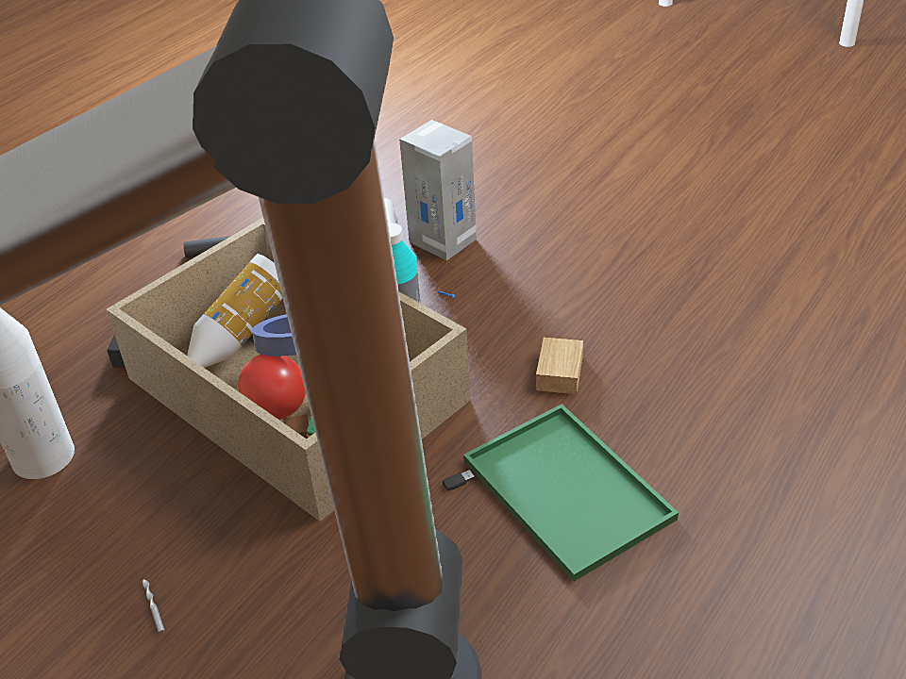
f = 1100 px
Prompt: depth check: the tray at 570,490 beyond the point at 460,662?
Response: yep

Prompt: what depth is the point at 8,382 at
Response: ~4.0 feet

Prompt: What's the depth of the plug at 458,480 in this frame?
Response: ~4.2 feet

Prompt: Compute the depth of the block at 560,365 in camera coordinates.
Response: ~4.6 feet

